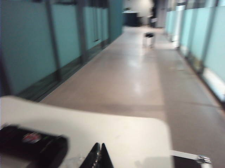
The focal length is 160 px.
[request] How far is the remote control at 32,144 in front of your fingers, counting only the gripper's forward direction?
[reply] 21.7 centimetres.
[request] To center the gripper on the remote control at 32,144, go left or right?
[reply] Left.
